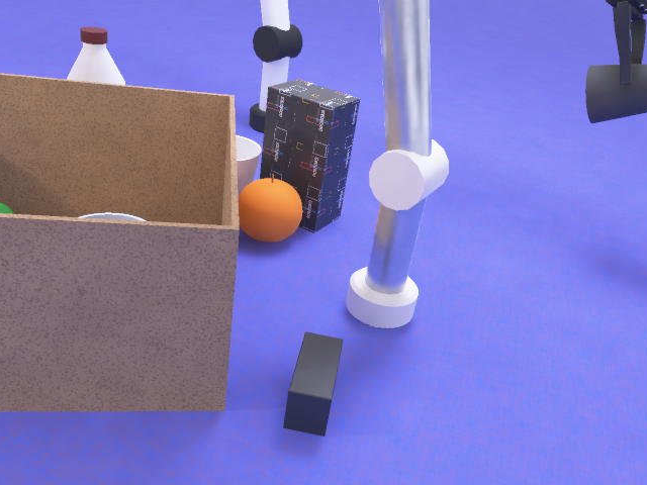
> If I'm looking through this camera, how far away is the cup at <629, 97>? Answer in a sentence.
It's 70.6cm away.
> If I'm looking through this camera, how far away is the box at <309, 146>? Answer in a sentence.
It's 73.3cm away.
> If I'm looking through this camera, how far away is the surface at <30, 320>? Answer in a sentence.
It's 43.0cm away.
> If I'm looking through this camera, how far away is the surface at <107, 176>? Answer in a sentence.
It's 69.3cm away.
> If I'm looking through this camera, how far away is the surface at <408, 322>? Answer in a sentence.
It's 64.0cm away.
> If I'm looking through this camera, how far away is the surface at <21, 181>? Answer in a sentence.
It's 68.3cm away.
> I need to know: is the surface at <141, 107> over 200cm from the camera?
No.
